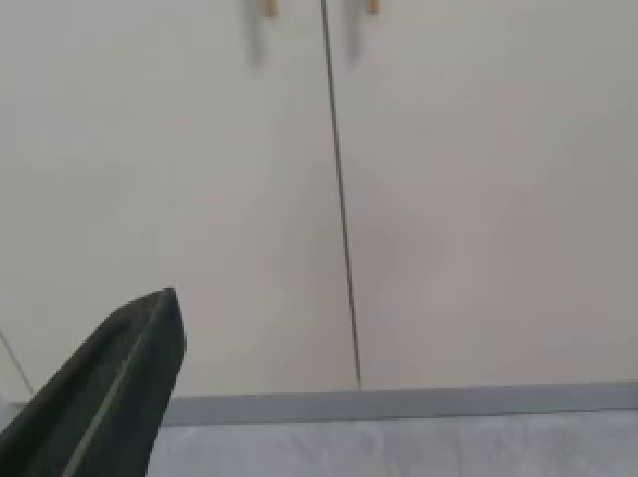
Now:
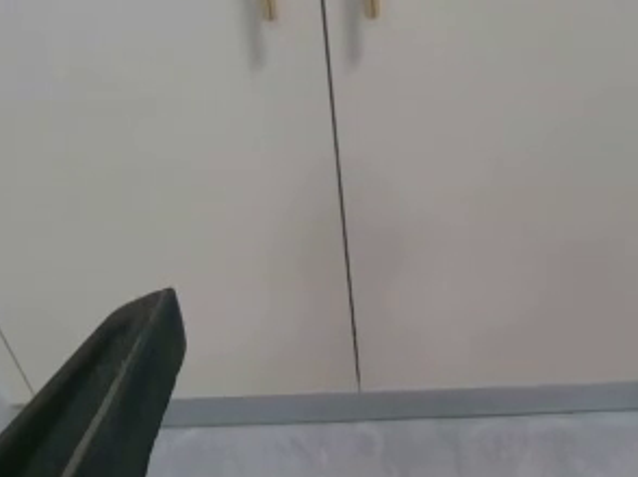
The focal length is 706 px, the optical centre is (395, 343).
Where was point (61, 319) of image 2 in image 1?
[60, 318]
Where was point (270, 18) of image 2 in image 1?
[270, 15]
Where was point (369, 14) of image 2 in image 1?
[370, 11]
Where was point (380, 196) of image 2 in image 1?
[381, 195]
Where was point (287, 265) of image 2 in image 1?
[287, 264]
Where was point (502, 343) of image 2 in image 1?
[503, 343]
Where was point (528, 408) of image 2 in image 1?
[529, 407]
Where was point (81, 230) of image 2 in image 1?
[80, 229]
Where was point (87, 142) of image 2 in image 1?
[86, 140]
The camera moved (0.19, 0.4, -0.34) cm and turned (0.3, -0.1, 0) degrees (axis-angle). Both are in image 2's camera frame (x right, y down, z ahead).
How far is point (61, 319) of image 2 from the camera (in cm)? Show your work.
Match in image 1: (60, 318)
Lens distortion: small
Corrected for the turn = (60, 318) rotated by (-0.3, 0.1, 0) degrees = (62, 322)
Parallax in y = 322 - 319 = 3 px, too small to triangulate
Estimated depth ≈ 79.8 cm
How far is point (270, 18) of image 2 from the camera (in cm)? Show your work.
Match in image 1: (270, 15)
Lens distortion: small
Corrected for the turn = (270, 15) rotated by (-0.3, 0.1, 0) degrees = (272, 20)
Parallax in x = 272 - 270 = 2 px, too small to triangulate
Estimated depth ≈ 57.9 cm
